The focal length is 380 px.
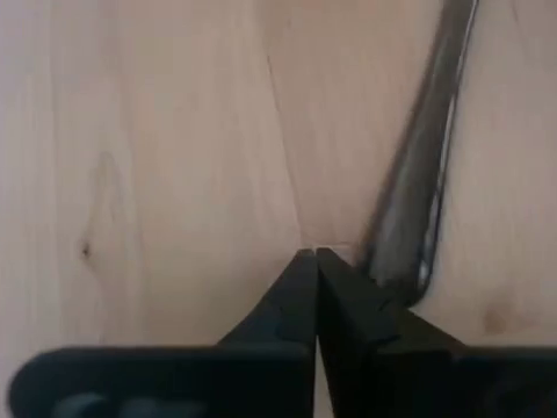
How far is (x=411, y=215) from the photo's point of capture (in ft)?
0.35

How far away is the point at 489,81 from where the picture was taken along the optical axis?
11.0cm

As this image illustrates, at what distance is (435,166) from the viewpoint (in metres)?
0.11

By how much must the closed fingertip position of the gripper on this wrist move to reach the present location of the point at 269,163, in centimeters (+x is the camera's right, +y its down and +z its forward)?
(-1.5, -3.2, 0.1)

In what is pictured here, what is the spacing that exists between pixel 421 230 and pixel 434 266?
11mm

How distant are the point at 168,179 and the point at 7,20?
0.07 metres

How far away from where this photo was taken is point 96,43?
116 mm

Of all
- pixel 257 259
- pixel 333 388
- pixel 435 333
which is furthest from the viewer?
pixel 257 259

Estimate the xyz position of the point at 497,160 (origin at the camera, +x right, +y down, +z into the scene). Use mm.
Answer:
(63, -14, 107)

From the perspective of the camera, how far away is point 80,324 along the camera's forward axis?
4.21 inches

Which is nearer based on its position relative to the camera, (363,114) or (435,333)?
(435,333)

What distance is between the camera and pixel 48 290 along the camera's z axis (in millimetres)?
108

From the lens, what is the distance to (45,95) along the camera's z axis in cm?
11.5

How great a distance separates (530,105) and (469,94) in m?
0.02

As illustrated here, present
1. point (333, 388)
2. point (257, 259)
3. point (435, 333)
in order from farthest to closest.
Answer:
point (257, 259)
point (333, 388)
point (435, 333)

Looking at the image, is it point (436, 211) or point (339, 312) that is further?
point (436, 211)

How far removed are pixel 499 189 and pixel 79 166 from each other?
0.400ft

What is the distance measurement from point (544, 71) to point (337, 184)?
7.1 centimetres

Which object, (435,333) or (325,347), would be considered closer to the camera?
(435,333)

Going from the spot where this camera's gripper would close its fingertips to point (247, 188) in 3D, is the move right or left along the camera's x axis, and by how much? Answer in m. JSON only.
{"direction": "left", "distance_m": 0.021}

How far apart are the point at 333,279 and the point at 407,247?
3.3 centimetres

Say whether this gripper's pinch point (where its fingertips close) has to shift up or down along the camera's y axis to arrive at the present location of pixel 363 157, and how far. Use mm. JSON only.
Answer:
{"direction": "up", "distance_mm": 33}

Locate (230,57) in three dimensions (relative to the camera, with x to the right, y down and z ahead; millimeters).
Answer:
(-14, -45, 114)

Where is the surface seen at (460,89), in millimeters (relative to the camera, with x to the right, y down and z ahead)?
(54, -35, 110)

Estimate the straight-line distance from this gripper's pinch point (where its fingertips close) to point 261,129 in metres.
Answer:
0.04

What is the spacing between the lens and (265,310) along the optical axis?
0.07m

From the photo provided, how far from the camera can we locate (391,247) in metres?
0.10
